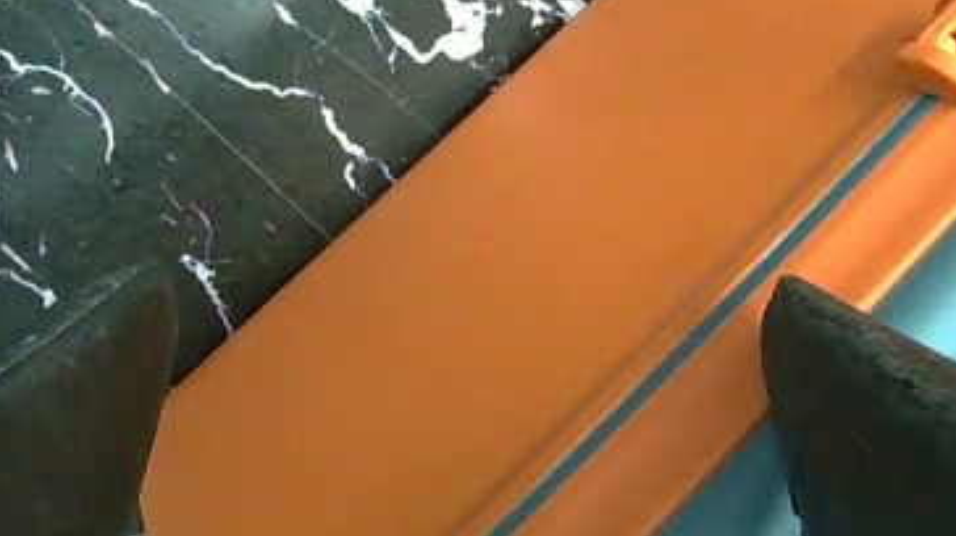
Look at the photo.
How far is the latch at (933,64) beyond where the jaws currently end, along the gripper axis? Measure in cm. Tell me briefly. 3.9 cm along the approach axis.
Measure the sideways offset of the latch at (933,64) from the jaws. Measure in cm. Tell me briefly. 7.6 cm right.
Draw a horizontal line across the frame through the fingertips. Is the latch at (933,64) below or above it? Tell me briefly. The latch at (933,64) appears above the fingertips in the frame.
